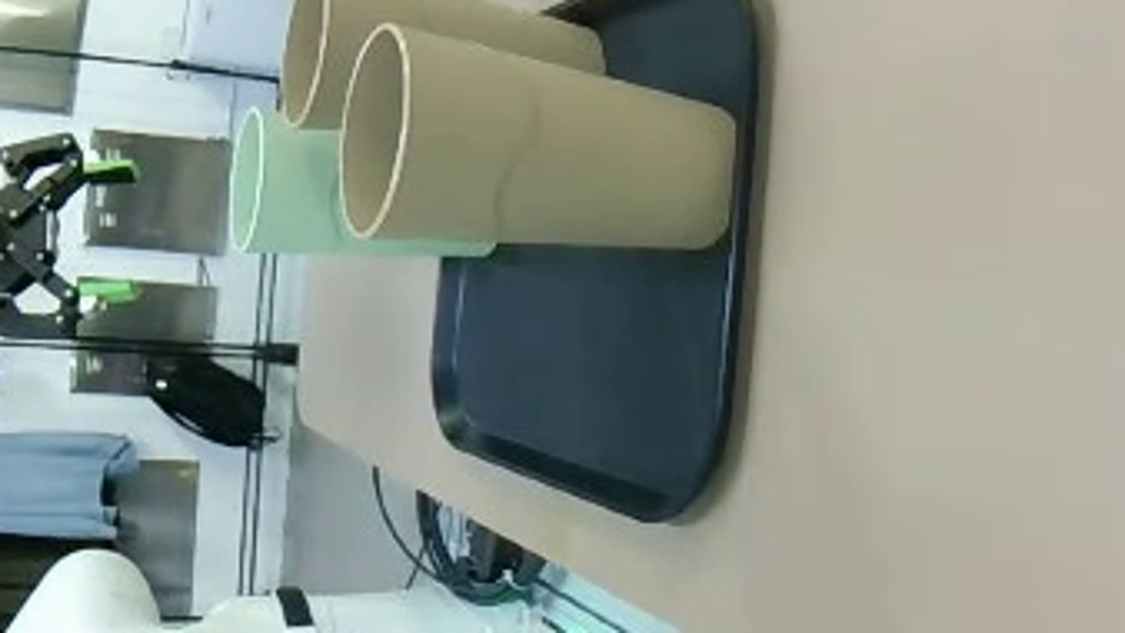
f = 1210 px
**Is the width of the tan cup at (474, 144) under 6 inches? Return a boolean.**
True

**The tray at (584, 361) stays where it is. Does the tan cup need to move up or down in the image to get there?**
Down

